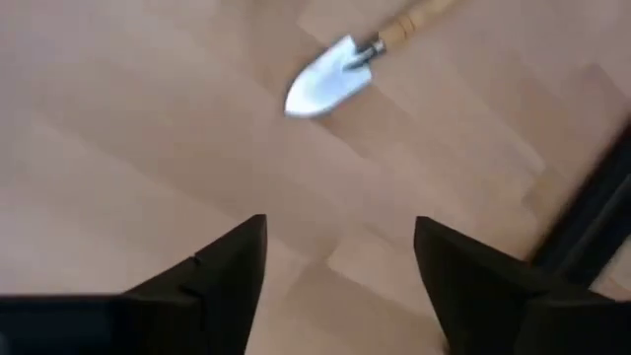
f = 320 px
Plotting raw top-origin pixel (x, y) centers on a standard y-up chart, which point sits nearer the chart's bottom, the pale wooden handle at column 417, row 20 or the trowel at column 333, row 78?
The pale wooden handle.
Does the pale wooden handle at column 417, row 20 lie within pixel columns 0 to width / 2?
No.
